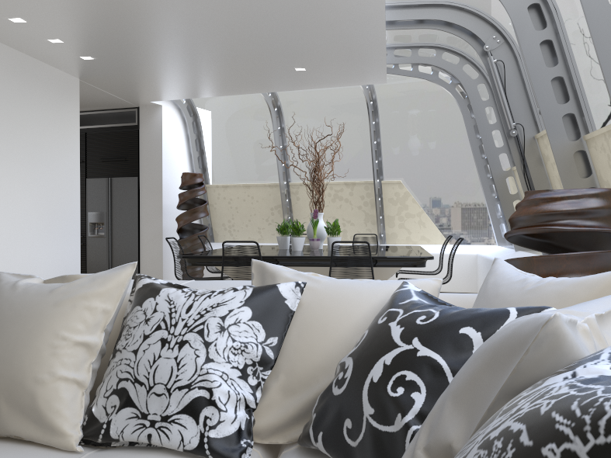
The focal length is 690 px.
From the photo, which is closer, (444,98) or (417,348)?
(417,348)

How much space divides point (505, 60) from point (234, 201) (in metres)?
5.93

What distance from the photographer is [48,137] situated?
7.91 metres

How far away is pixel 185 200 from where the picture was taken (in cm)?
1013

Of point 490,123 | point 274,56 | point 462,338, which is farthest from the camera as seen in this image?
point 490,123

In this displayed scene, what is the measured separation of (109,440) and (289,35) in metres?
5.48

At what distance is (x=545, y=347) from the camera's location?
1.01 metres

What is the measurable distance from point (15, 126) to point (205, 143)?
181 inches

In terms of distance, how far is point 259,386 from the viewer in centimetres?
183

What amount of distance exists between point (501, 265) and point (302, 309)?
61 cm

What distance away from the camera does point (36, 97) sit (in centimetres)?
763

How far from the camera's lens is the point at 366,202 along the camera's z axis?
10.8m

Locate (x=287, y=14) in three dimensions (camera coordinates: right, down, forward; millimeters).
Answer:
(-157, -1878, 6028)

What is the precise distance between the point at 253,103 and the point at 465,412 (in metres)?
10.2

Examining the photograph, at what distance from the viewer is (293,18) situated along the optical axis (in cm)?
614

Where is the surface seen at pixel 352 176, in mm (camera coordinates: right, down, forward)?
(734, -826, 10866)

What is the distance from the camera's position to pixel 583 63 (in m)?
5.00

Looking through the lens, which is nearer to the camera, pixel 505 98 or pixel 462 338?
pixel 462 338

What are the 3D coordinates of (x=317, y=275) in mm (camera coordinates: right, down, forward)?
(37, 146, 2173)

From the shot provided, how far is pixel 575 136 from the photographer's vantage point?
5.37m

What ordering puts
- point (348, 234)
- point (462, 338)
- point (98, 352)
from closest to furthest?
1. point (462, 338)
2. point (98, 352)
3. point (348, 234)

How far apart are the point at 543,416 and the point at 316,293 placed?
50.9 inches
